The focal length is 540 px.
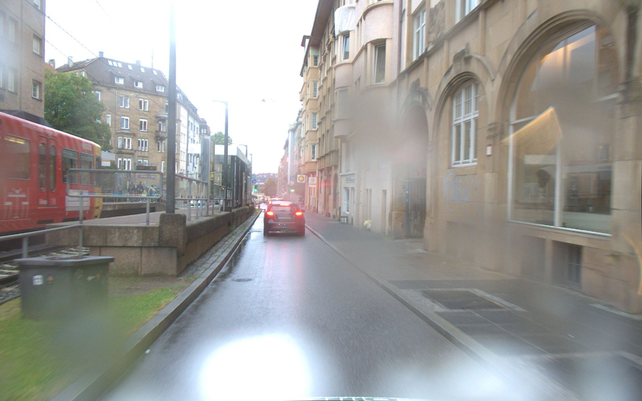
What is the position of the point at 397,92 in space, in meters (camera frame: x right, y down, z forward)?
(2.78, -3.93, 21.16)

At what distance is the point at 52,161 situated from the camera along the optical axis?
1677cm

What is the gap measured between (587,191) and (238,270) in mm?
7487

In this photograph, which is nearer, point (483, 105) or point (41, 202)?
point (483, 105)

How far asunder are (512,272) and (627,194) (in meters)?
3.98

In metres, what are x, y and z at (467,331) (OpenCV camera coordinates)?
(1.61, 1.47, 6.16)

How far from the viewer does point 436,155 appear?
15.5 metres

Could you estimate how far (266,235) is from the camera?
22258mm

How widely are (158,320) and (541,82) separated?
910 cm

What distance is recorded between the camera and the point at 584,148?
11136 mm

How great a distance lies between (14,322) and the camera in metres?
6.40

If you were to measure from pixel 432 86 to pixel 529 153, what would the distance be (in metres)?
5.57

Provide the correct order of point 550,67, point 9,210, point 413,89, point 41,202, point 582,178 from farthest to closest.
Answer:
point 413,89 → point 41,202 → point 9,210 → point 550,67 → point 582,178

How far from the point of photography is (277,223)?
72.9 ft

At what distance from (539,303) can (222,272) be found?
6649mm

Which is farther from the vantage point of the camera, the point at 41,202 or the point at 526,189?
the point at 41,202

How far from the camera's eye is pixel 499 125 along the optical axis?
36.8ft

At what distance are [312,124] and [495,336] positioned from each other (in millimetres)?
53230

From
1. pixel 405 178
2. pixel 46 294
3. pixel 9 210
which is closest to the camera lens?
pixel 46 294

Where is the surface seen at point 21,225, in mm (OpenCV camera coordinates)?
(-8403, 742, 14882)

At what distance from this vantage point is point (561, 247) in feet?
29.4

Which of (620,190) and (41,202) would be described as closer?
(620,190)

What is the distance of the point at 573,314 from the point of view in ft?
23.0
